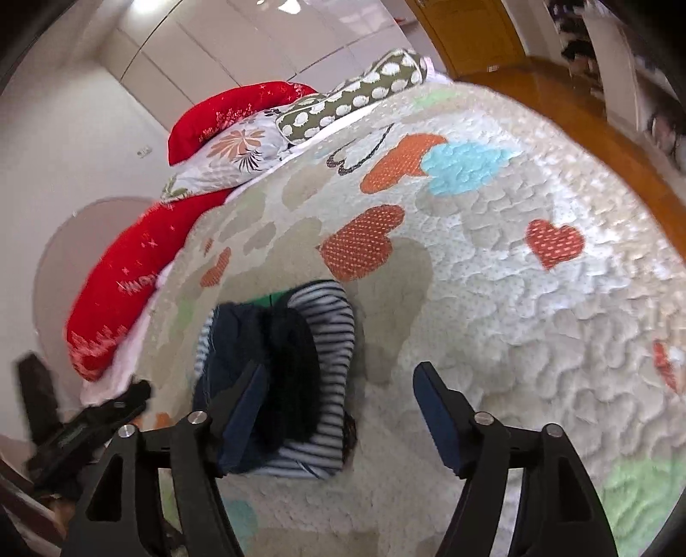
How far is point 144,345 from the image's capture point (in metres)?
0.478

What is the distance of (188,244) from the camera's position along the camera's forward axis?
2.172 feet

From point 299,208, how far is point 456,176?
0.746ft

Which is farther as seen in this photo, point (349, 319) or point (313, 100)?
point (313, 100)

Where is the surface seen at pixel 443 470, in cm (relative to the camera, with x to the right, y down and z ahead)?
(5.2, 8.8, 10.3)

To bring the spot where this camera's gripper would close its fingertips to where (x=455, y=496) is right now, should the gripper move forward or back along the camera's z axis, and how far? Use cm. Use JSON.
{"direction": "back", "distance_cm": 3.8}

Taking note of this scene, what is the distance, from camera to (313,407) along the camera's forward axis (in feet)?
0.458

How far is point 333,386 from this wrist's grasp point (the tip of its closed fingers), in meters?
0.029

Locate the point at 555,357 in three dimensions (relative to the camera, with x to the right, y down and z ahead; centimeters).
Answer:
(11.4, 3.3, 10.1)

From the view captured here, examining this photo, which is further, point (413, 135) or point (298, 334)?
point (413, 135)

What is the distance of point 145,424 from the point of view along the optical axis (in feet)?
1.000

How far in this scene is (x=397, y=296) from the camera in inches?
7.28

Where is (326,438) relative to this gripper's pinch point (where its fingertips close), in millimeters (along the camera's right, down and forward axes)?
(-8, 45, 4)

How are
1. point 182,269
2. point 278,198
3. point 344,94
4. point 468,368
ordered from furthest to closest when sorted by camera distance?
point 182,269 > point 344,94 > point 278,198 > point 468,368

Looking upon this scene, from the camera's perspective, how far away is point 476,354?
13.1cm

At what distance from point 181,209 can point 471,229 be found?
2.727ft

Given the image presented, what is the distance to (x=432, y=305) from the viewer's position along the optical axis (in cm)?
16.5

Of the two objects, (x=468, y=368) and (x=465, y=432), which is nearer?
(x=465, y=432)

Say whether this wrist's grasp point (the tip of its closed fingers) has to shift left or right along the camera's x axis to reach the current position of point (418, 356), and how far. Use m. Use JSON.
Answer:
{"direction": "right", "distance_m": 0.047}

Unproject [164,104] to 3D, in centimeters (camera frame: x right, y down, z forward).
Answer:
(-160.6, -174.8, 153.3)

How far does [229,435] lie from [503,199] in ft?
0.755

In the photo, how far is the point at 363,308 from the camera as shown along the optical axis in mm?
196

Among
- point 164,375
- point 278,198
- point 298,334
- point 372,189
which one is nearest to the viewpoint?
point 298,334

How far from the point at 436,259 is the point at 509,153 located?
0.477 feet

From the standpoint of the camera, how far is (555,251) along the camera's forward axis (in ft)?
0.418

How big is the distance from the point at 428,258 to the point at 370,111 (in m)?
0.484
